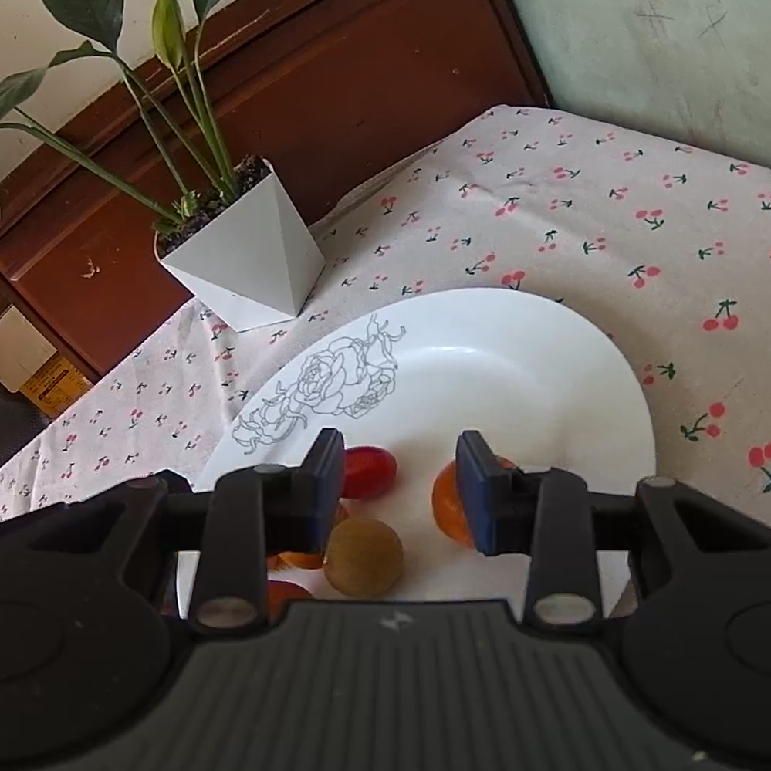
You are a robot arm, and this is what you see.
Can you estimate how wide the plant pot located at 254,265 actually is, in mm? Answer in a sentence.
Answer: The plant pot located at 254,265 measures 79 mm across.
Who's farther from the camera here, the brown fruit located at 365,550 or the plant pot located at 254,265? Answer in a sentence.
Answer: Between the brown fruit located at 365,550 and the plant pot located at 254,265, the object deeper in the scene is the plant pot.
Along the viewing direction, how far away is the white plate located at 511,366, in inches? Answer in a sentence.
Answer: Looking through the camera, the white plate located at 511,366 is about 9.0 in away.
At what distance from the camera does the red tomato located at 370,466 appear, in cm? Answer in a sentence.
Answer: The red tomato located at 370,466 sits 21.1 cm from the camera.
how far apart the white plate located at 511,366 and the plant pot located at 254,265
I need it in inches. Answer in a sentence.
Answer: The white plate located at 511,366 and the plant pot located at 254,265 are 6.8 in apart.
